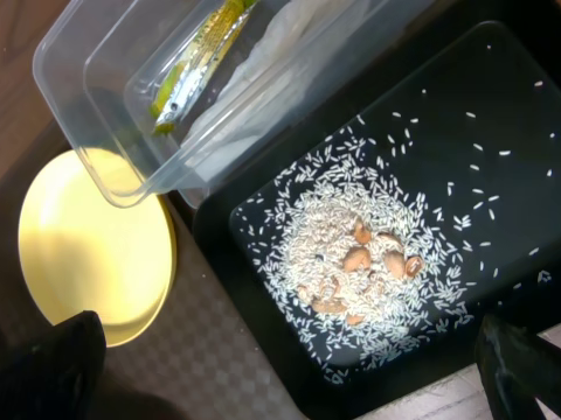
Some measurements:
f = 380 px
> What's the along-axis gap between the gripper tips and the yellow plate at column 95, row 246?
Approx. 247 millimeters.
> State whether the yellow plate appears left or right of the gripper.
Left, that's it.
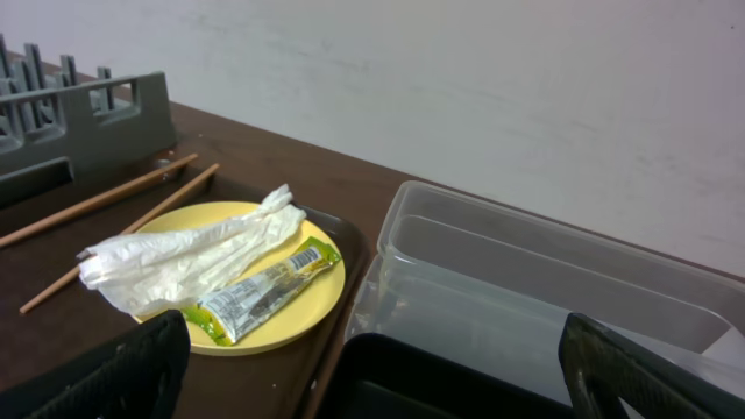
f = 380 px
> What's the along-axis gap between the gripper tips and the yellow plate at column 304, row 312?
Approx. 178 millimeters.
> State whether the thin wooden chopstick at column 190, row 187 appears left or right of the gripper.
Left, that's it.
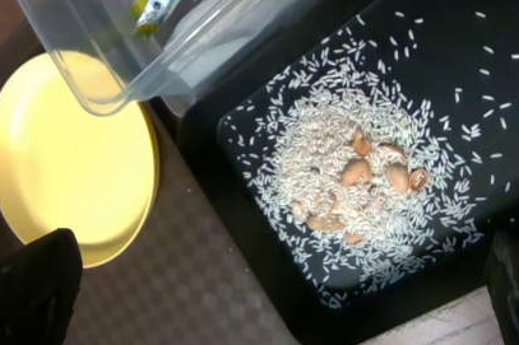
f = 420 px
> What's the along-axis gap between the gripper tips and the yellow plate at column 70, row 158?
Approx. 247 millimeters.
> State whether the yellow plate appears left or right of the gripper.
Left, that's it.
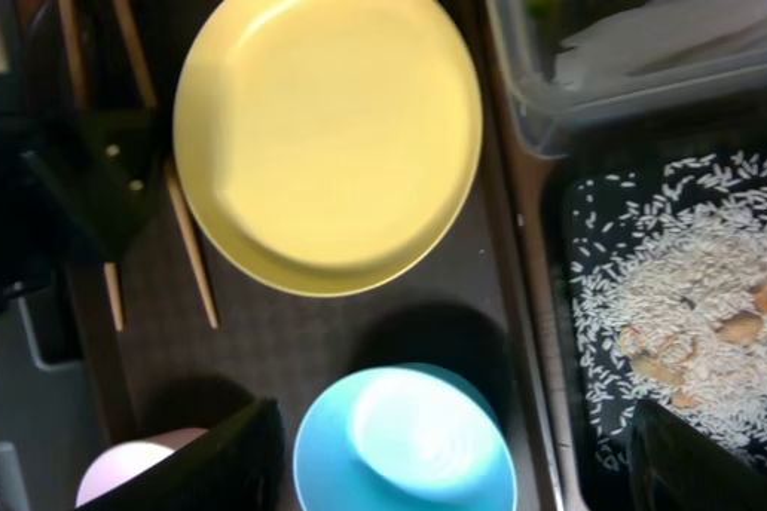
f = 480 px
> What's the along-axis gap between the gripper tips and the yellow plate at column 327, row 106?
Approx. 223 millimeters.
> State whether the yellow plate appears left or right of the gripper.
Left, that's it.
